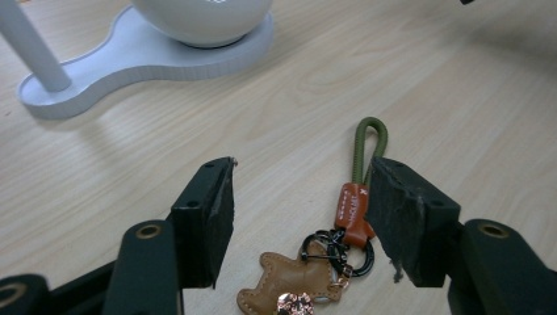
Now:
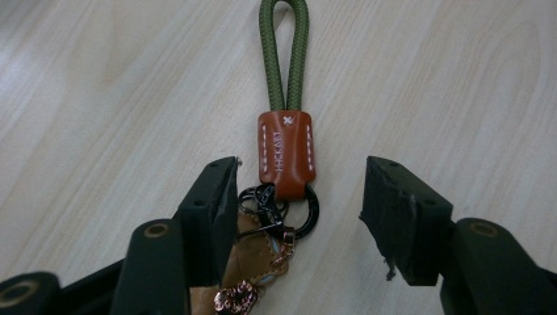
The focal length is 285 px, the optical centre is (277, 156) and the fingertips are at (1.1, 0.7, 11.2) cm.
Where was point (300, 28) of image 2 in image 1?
[381, 143]
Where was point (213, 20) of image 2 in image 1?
[324, 125]
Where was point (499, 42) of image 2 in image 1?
[528, 193]
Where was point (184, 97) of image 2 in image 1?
[293, 161]
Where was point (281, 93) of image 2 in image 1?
[362, 176]
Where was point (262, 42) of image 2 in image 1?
[355, 143]
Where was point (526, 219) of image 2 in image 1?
out of view
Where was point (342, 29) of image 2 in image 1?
[408, 153]
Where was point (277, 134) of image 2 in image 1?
[355, 198]
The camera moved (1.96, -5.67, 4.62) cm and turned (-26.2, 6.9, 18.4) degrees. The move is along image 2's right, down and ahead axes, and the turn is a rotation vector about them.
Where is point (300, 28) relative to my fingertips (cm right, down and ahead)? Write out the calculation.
Same point in image 1: (381, 143)
Lens distortion: small
Corrected for the turn = (381, 143) rotated by (26.2, -6.9, -18.4) degrees = (324, -28)
Shift in y = -28 - 28 = -56 px
Pixels from centre = -28 - 156 = -184 px
Depth = (focal length * move down - pixels from centre * move ahead) / shift = (285 * (-5.67) - (-184) * 4.62) / (-56) = (-1615.95 - (-850.08)) / (-56) = -765.87 / (-56) = 13.7 cm
Right of the camera = (x - centre x) * depth / focal length = (300 - 277) * 13.7 / 285 = 1.1 cm
Down from the camera = (y - centre y) * depth / focal length = (28 - 156) * 13.7 / 285 = -6.2 cm
From the fingertips = (right, down, depth) - fingertips = (1.1, -6.2, 13.7) - (1.1, 0.7, 11.2) = (0.0, -6.9, 2.5) cm
Between the fingers? no
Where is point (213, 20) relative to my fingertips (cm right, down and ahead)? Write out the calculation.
Same point in image 1: (324, 125)
Lens distortion: small
Corrected for the turn = (324, 125) rotated by (26.2, -6.9, -18.4) degrees = (257, -32)
Shift in y = -32 - 20 = -52 px
Pixels from centre = -32 - 156 = -188 px
Depth = (focal length * move down - pixels from centre * move ahead) / shift = (285 * (-5.67) - (-188) * 4.62) / (-52) = (-1615.95 - (-868.56)) / (-52) = -747.39 / (-52) = 14.4 cm
Right of the camera = (x - centre x) * depth / focal length = (213 - 277) * 14.4 / 285 = -3.2 cm
Down from the camera = (y - centre y) * depth / focal length = (20 - 156) * 14.4 / 285 = -6.9 cm
From the fingertips = (right, down, depth) - fingertips = (-3.2, -6.9, 14.4) - (1.1, 0.7, 11.2) = (-4.3, -7.6, 3.2) cm
Between the fingers? no
